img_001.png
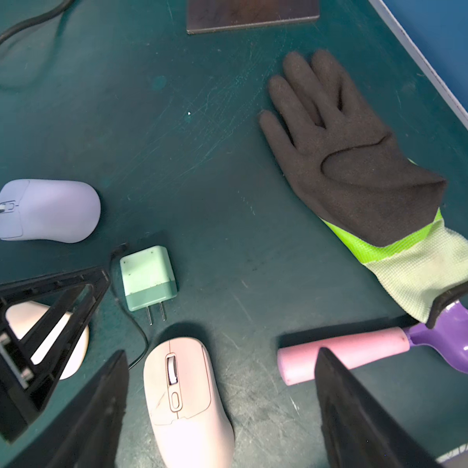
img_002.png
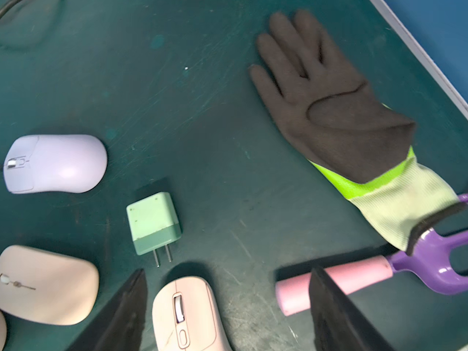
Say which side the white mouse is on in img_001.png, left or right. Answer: Left
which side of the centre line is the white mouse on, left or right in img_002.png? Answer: Left
